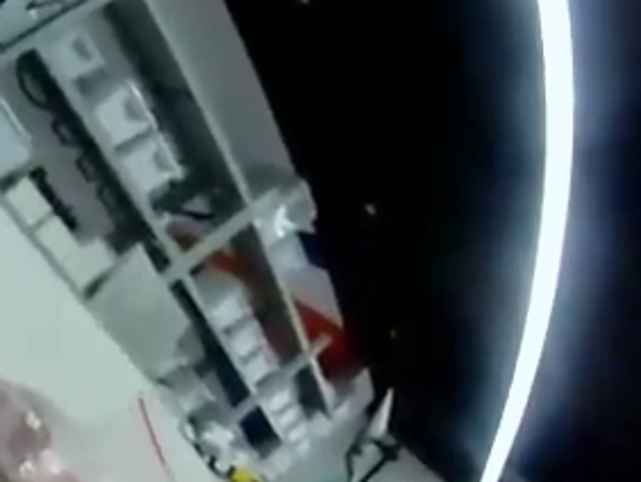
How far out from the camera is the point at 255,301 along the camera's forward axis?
3.70 m

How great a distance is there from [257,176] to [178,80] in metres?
1.47

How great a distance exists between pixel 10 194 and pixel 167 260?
3.707 feet

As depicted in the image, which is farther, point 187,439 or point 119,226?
point 119,226

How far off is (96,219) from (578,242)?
303.0cm

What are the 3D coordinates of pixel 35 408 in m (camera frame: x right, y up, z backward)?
(-0.160, -0.094, -0.227)

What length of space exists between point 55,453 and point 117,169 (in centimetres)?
223.2

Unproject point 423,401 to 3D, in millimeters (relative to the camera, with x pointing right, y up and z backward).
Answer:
(1158, -1614, -4841)

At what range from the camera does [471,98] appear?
2546 mm

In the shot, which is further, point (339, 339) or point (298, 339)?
point (339, 339)

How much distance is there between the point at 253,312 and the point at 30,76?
2206mm

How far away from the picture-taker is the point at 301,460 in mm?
4405

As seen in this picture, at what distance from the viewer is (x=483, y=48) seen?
2.29 meters

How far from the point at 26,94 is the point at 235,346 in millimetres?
2191

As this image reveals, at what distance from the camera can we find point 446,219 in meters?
3.27

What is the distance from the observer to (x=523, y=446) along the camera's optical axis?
3845 mm

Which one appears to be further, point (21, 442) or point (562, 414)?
point (562, 414)

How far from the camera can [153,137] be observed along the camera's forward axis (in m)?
2.35

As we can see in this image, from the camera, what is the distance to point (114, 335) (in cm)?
140.6

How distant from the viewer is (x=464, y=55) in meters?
2.40

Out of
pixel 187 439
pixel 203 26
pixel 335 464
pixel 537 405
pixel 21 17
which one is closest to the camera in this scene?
pixel 187 439

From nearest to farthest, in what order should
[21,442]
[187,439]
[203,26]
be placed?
[21,442] → [187,439] → [203,26]

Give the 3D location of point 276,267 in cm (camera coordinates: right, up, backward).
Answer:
(-30.1, -17.7, -325.1)
